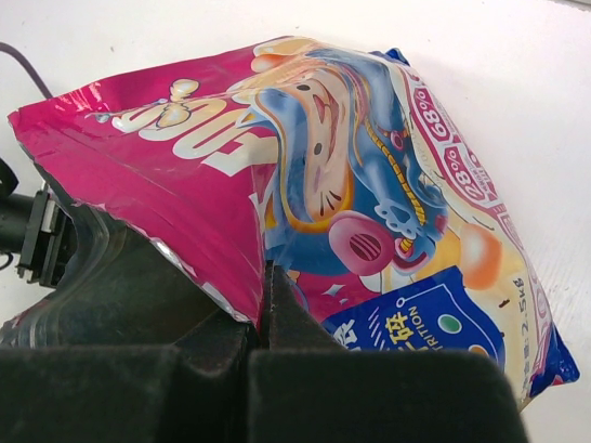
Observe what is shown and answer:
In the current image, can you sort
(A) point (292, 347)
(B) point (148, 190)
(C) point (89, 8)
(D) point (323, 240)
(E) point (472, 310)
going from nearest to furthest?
(A) point (292, 347)
(B) point (148, 190)
(D) point (323, 240)
(E) point (472, 310)
(C) point (89, 8)

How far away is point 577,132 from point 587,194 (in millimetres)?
56

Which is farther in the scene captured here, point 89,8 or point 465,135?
point 89,8

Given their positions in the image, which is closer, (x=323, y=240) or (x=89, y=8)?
(x=323, y=240)

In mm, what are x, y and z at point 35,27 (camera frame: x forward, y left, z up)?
(548, 347, 258)

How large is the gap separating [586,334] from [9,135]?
26.55 inches

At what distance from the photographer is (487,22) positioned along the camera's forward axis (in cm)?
41.2

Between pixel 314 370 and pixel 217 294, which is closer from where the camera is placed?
pixel 314 370

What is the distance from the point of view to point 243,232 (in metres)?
0.118

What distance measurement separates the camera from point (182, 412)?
1.71 inches

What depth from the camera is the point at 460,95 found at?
16.10 inches

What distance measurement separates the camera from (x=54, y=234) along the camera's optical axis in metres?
0.384

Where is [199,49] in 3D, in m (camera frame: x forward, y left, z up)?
(0.483, 0.110, 0.198)

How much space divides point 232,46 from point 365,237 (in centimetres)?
34.5

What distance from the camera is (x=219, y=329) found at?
9.0 cm

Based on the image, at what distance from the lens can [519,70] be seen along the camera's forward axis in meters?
0.399

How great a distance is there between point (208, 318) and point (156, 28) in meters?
0.501

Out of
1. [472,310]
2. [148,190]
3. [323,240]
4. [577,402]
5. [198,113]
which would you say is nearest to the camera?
[148,190]

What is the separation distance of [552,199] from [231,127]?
34.4 cm

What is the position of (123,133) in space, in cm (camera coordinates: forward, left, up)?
(14.8, 6.1, 3.1)

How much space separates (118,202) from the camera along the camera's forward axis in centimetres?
11.1

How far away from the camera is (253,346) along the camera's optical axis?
0.283ft

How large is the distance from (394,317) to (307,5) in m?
0.373
